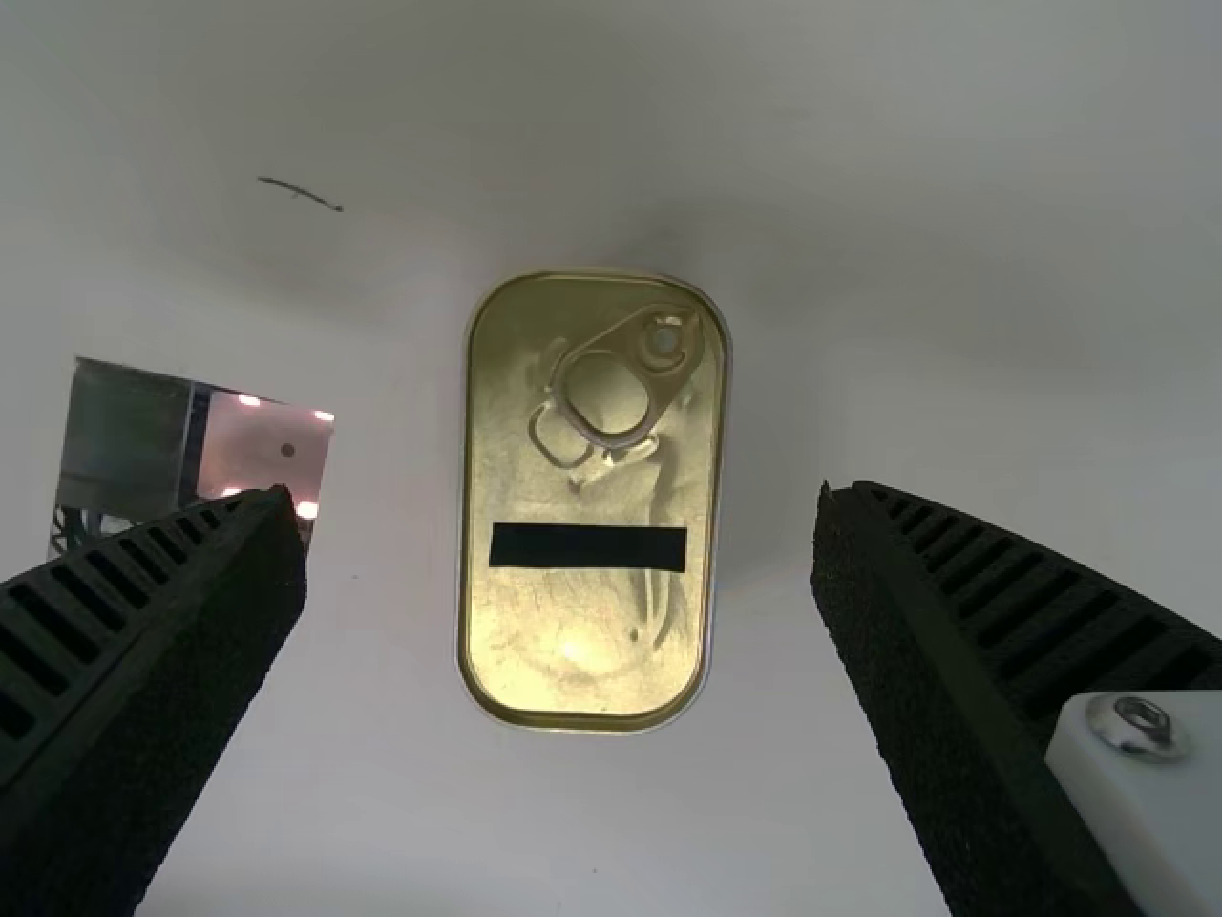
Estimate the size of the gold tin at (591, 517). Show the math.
Actual span ≈ 9.9 cm
Edge pixels: (584, 730), (600, 274)
Apparent span = sqrt((600 - 584)^2 + (730 - 274)^2) = 456 px
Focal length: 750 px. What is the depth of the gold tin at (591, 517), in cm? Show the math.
Distance = focal length * actual span / apparent span = 750 * 9.9 / 456 = 16.3 cm
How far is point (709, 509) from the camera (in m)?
0.162
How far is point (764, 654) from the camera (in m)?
0.218
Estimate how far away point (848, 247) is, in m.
0.204
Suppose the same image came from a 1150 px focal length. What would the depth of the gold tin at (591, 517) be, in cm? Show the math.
Distance = focal length * actual span / apparent span = 1150 * 9.9 / 456 = 25.0 cm
